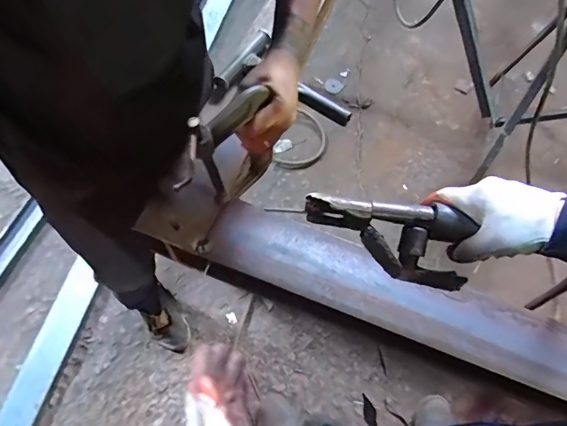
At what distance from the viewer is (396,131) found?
5.457 feet

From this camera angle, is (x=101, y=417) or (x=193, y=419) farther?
(x=101, y=417)

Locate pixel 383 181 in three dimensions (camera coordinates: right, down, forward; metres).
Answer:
(0.368, -0.115, 1.554)

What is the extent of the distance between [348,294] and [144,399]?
2.938ft

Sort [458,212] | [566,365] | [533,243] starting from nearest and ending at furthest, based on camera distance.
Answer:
[533,243] → [458,212] → [566,365]

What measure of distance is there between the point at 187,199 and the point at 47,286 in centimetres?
95.1

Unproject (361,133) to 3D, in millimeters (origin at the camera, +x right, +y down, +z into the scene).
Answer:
(311, -317, 1697)

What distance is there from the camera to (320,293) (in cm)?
58.6

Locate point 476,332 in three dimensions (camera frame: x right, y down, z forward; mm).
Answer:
(259, 160, 570)

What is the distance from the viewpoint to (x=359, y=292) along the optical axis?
0.587 meters

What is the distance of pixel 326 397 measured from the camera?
1249 millimetres

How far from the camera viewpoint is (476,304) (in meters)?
0.589

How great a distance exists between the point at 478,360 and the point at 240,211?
386mm

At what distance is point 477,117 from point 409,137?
0.874 feet

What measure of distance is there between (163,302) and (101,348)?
23.4 centimetres

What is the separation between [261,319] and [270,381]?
0.185 m

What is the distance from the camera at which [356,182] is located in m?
1.541

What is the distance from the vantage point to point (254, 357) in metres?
1.304

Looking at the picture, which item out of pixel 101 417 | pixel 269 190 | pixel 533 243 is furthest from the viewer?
pixel 269 190

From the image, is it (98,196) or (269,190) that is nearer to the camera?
(98,196)

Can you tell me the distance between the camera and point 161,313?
1250 mm

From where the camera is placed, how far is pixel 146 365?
49.44 inches

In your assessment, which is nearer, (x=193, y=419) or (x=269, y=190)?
(x=193, y=419)
